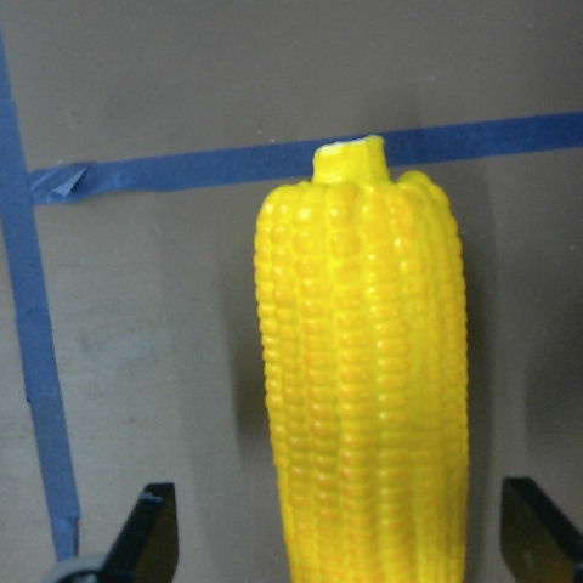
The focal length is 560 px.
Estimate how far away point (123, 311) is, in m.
0.168
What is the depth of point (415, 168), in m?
0.161
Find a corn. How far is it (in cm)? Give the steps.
Position in the image: (360, 282)
Edges: (265, 365), (465, 357)
Apparent size = sqrt((465 - 265)^2 + (365 - 357)^2) = 200 px
True size ≈ 4.8 cm
Distance from the camera = focal length * true size / apparent size = 560 * 4.8 / 200 = 13.4 cm
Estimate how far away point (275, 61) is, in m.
0.157
